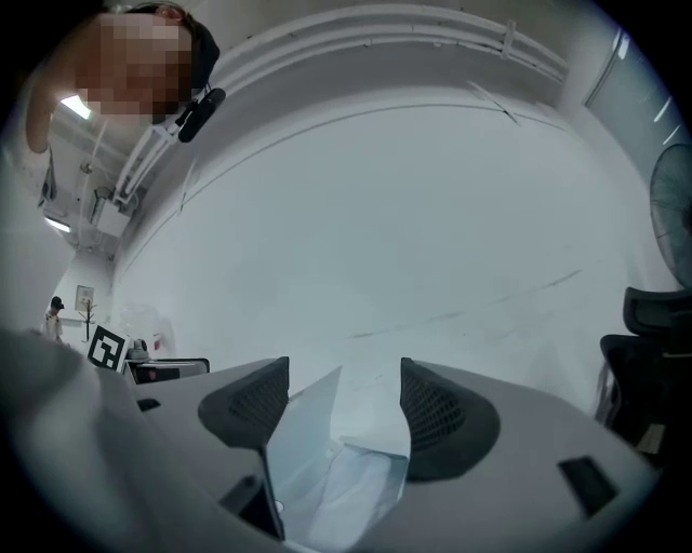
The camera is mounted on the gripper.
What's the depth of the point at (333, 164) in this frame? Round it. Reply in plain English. The estimated depth of the point at (333, 164) from the camera is 64 cm.
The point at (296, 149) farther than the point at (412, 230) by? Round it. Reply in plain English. The additional distance from the camera to the point at (296, 149), beyond the point at (412, 230), is 21 cm.
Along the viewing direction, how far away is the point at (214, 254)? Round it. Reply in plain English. The point at (214, 254) sits 69 cm from the camera.
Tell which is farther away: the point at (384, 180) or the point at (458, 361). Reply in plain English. Of the point at (384, 180) and the point at (458, 361), the more distant from the viewpoint is the point at (384, 180).
